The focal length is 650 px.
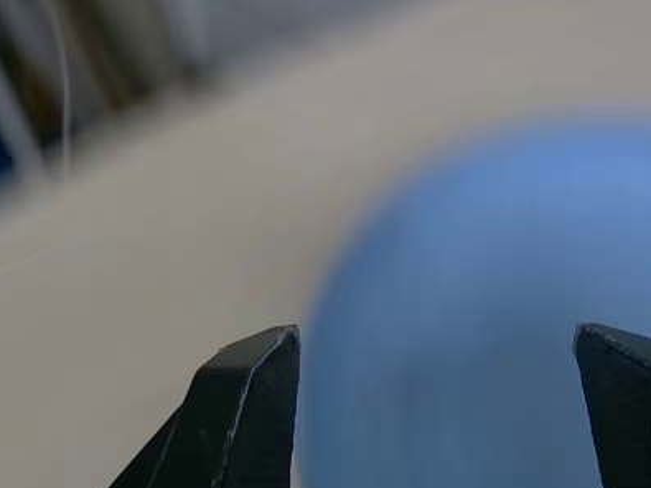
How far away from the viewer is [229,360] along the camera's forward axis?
3.26 inches

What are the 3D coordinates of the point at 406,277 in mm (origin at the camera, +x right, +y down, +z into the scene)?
(23, 10, 185)

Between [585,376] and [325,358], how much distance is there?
7.4 cm

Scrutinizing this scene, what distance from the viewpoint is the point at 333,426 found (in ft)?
0.490

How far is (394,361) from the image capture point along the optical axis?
16.7 centimetres

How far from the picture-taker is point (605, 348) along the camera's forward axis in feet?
0.290

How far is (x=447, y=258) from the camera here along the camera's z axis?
0.192m

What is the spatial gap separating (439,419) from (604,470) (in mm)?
65

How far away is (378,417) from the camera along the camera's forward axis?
0.504 ft

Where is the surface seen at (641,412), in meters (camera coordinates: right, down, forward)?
(0.039, 0.021, 0.075)

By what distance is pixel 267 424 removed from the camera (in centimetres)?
8.0

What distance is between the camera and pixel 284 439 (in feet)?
0.285

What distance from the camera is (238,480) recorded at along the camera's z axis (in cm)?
6.8

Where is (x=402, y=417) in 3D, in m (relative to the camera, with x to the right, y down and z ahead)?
(0.019, 0.042, 0.155)
